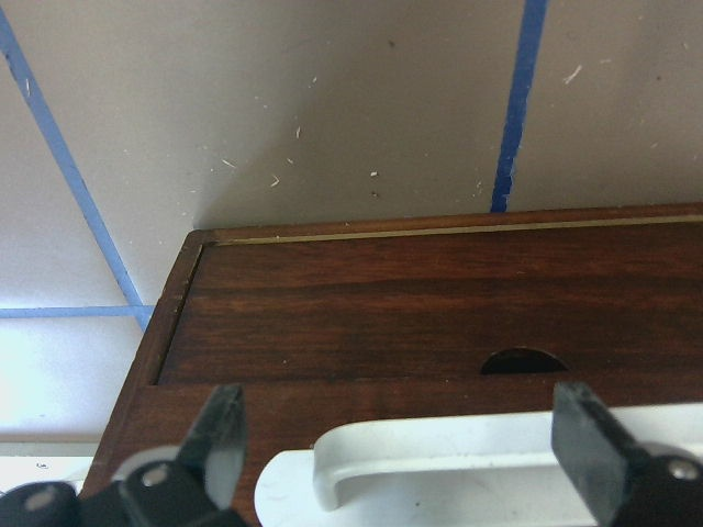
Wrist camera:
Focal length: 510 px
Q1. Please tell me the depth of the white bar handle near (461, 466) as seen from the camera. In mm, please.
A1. 167 mm

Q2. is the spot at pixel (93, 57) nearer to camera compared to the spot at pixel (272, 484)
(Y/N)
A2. N

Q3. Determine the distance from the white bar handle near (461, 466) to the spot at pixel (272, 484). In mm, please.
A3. 63 mm

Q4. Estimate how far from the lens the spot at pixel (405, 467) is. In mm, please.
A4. 167 mm

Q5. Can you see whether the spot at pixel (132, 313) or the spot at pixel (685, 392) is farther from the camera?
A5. The spot at pixel (132, 313)

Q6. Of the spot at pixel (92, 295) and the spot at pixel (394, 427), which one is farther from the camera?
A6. The spot at pixel (92, 295)

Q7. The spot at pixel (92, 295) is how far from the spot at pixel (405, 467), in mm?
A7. 270 mm

